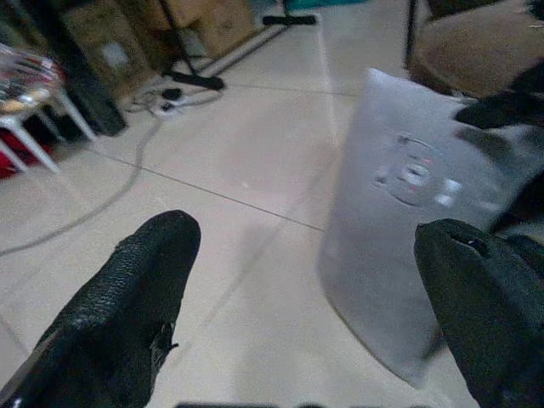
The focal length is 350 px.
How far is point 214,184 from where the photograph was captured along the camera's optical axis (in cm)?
98.3

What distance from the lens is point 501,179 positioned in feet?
1.069

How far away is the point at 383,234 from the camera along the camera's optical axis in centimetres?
42.2

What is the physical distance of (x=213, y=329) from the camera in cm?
67.7

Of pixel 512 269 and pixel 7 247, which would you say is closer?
pixel 512 269

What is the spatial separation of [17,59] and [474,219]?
1333mm

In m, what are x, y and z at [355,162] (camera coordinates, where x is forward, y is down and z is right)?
(0.463, -0.053, 0.106)

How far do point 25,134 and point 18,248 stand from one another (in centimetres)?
39.8

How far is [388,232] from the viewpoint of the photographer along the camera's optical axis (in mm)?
417

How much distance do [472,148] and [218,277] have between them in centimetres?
57.3

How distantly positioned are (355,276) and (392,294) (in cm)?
6.4

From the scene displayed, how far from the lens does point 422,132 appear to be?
1.269 feet

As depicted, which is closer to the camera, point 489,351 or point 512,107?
point 489,351

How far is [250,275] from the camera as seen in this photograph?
2.448 feet

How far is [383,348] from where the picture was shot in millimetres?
517

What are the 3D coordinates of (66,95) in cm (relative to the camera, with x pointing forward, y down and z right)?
(126.1, -39.1, -76.5)
